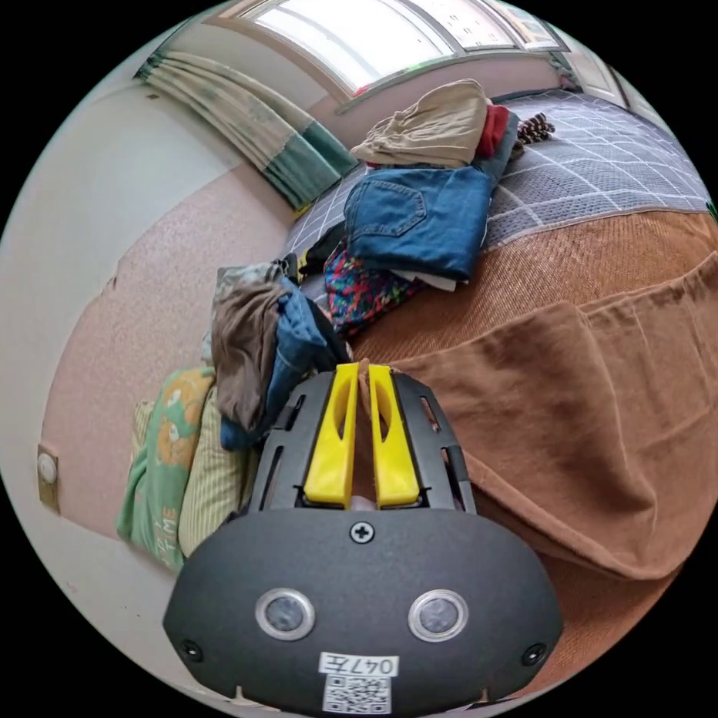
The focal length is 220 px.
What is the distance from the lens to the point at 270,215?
1720 millimetres

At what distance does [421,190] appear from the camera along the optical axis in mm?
425

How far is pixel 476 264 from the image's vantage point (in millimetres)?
406

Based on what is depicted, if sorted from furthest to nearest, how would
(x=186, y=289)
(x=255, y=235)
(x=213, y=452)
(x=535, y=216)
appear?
(x=255, y=235), (x=186, y=289), (x=213, y=452), (x=535, y=216)

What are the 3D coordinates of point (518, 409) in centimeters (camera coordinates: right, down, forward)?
(23.1, 7.2, 25.7)

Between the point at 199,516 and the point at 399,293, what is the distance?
81.0 centimetres

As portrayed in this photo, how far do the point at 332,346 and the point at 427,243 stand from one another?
0.285 m

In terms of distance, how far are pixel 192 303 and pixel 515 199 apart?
1.537 m

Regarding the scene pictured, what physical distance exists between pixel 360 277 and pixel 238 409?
1.547 feet

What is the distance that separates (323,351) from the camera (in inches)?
15.44

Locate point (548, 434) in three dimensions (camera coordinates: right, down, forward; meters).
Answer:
(0.256, 0.101, 0.215)

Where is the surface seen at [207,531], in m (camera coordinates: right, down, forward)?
(-0.430, 0.476, 0.399)

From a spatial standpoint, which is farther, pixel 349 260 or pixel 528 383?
pixel 349 260

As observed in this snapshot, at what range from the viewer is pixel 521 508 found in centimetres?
19.1

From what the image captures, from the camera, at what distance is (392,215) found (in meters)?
0.435

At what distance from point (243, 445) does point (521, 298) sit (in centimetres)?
65.2

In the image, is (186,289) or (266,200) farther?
(266,200)

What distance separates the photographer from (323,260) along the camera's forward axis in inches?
31.15

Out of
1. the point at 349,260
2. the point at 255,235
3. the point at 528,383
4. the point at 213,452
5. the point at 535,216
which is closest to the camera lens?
the point at 528,383

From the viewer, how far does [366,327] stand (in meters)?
0.528

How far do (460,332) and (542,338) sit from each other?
0.486ft

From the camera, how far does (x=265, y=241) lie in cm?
162.2

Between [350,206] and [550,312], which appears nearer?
[550,312]
